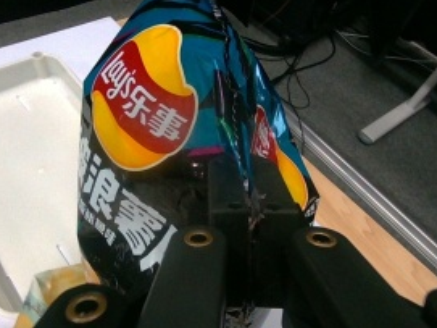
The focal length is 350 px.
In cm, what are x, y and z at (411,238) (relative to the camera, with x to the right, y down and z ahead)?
(65.3, 25.1, 120.4)

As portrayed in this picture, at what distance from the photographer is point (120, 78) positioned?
5.38 inches

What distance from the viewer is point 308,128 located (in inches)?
54.61

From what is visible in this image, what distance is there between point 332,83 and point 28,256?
155.2cm

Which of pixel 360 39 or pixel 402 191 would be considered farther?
pixel 360 39

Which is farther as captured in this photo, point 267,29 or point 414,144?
point 267,29

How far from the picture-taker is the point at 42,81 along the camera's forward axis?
50.5 cm

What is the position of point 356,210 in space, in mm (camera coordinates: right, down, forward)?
(195, 66, 502)

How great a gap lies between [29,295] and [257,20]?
1.61 meters

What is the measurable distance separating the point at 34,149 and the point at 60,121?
0.178 ft

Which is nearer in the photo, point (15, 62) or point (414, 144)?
point (15, 62)

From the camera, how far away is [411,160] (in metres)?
1.44

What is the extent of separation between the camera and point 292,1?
1510mm

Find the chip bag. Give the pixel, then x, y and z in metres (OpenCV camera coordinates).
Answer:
(169, 136), at (-0.016, -0.009, 0.118)

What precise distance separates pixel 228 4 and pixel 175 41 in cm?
162.7

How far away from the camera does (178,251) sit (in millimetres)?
69

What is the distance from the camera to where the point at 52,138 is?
452 millimetres

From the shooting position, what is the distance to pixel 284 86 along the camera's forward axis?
157.4 cm
